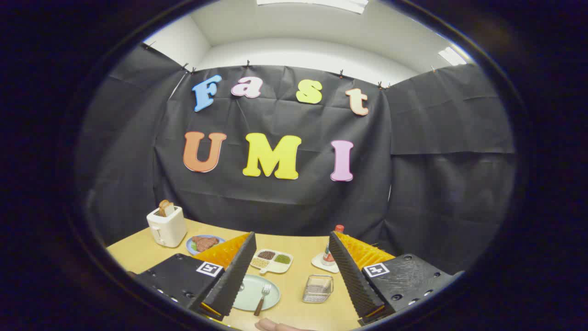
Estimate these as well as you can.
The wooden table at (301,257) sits 55 cm from the camera.
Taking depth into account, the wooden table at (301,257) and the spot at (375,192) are 70 cm apart.
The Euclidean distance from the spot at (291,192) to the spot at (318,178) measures 20 cm.
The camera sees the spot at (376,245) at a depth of 88 cm.
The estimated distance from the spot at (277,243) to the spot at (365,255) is 71 cm.
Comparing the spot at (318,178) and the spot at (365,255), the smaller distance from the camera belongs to the spot at (365,255).
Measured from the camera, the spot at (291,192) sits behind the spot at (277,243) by 23 cm.
